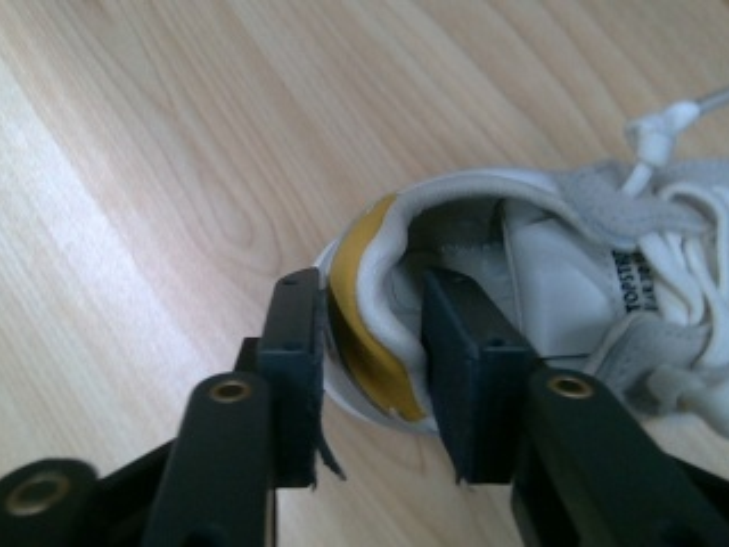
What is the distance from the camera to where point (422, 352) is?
0.324 feet

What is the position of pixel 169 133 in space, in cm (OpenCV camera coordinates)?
(-6.8, -4.9, 16.8)

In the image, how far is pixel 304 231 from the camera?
0.544ft

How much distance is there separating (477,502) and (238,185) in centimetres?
12.9

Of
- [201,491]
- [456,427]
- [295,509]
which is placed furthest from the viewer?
[295,509]

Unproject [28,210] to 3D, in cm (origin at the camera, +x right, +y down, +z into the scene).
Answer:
(-11.6, -2.2, 16.2)

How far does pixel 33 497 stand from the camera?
0.172 ft

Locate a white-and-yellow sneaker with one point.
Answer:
[582, 283]

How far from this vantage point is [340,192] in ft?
0.55

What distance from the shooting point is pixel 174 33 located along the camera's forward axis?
17.3 cm

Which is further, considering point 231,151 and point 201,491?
point 231,151

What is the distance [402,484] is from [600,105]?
14.4 cm

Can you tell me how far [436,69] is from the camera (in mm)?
176

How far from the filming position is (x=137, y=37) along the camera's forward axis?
0.17 meters

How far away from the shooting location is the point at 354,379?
11.5 centimetres

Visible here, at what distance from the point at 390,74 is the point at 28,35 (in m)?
0.13

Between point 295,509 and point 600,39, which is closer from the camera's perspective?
point 295,509

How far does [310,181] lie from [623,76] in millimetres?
115
